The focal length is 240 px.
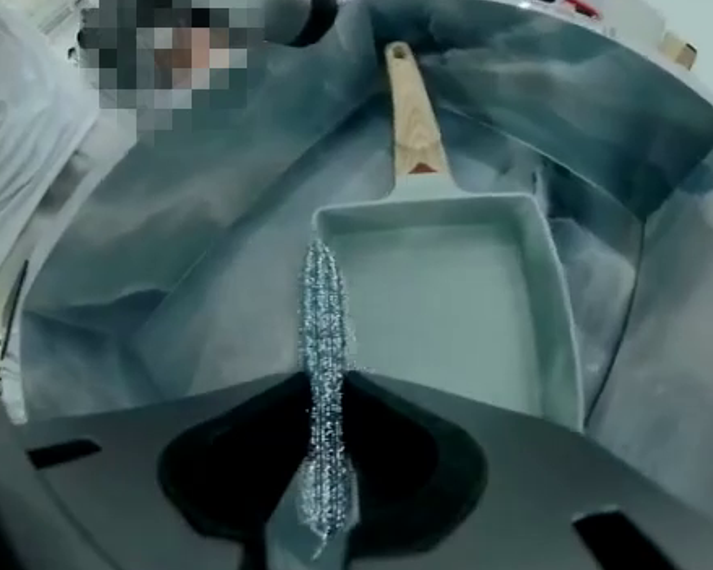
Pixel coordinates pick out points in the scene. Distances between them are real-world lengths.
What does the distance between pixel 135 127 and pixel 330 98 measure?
0.615 ft

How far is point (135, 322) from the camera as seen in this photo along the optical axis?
0.594ft

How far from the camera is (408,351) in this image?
0.17 meters

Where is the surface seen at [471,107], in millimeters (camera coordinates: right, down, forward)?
(127, -182, 208)

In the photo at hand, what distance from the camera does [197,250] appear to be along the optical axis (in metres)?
0.20

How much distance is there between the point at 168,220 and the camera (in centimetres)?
15.8

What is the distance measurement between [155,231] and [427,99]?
9.73 inches

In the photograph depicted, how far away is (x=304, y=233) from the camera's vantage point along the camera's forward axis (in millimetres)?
204

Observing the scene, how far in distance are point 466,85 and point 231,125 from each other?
22.8 centimetres

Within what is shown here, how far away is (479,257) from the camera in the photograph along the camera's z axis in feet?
0.58

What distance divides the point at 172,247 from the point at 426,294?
8.30 inches

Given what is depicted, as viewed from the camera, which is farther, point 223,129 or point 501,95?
point 501,95

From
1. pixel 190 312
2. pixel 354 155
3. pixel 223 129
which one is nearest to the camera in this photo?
pixel 223 129

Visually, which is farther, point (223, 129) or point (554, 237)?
point (554, 237)

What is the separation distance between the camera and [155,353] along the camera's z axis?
7.31 inches

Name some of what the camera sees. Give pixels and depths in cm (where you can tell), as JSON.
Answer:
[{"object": "steel-wool scrubber", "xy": [322, 335]}, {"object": "pale green square pan", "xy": [460, 302], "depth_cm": 17.0}, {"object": "wooden handle", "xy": [411, 125], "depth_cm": 16.1}]

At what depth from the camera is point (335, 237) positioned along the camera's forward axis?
0.20 meters

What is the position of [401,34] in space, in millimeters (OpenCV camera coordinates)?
(53, -250, 173)
